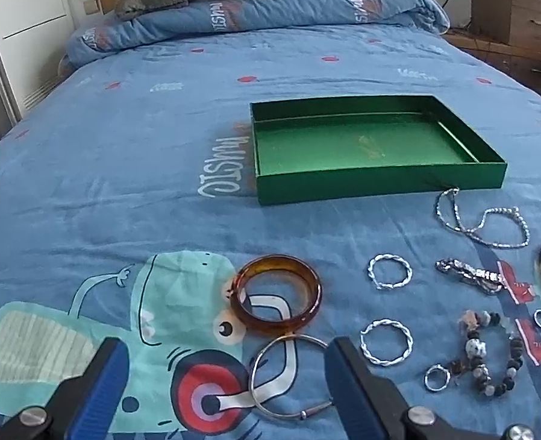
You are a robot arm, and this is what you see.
dist pixel (x=522, y=64) to pixel (x=175, y=81) (cm): 175
pixel (x=522, y=64) depth beyond pixel (x=175, y=81) (cm): 66
pixel (x=378, y=102) camera depth (cm): 55
pixel (x=361, y=403) camera distance (cm): 8
